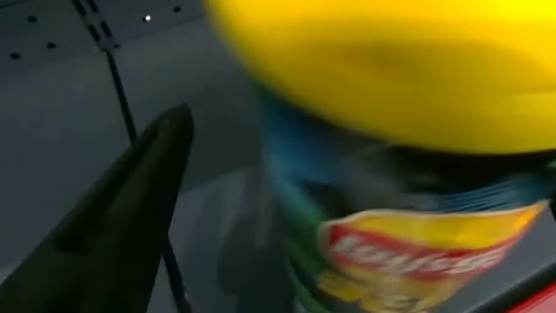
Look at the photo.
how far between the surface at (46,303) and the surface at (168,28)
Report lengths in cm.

33.2

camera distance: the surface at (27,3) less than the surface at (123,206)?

No

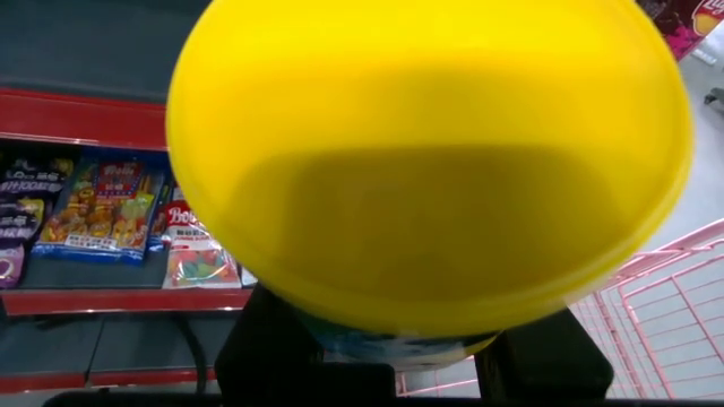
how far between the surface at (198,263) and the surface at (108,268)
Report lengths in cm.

14.7

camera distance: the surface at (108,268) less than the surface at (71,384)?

Yes

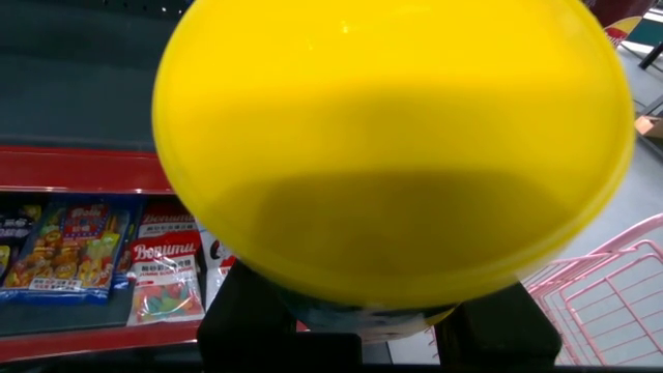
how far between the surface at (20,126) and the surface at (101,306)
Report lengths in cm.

42.2

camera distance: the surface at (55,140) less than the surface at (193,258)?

Yes

